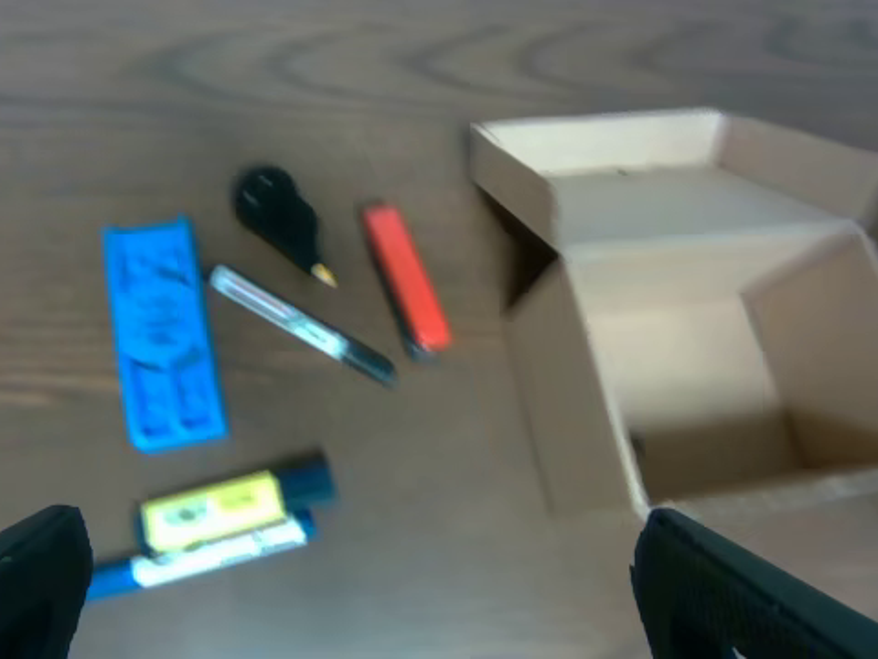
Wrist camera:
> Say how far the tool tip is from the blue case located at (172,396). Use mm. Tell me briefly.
About 279 mm straight-line.
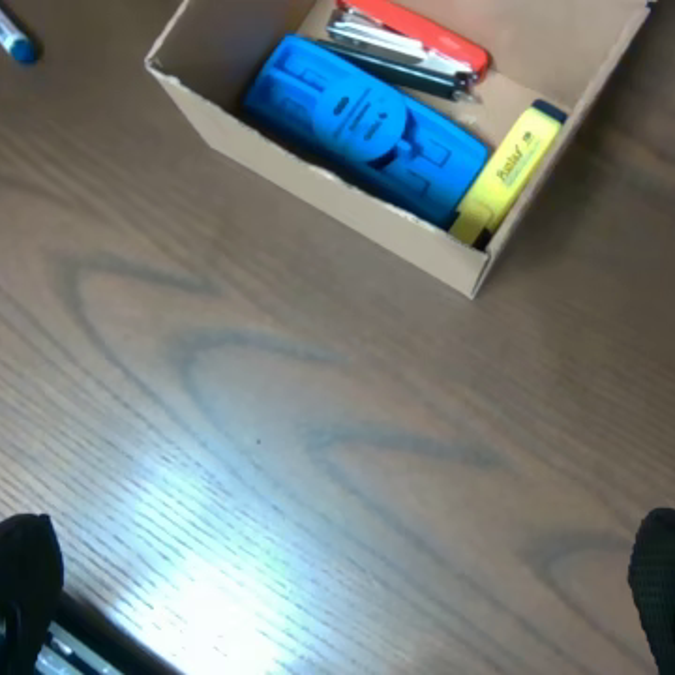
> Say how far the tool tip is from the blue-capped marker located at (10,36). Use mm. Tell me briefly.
About 442 mm straight-line.
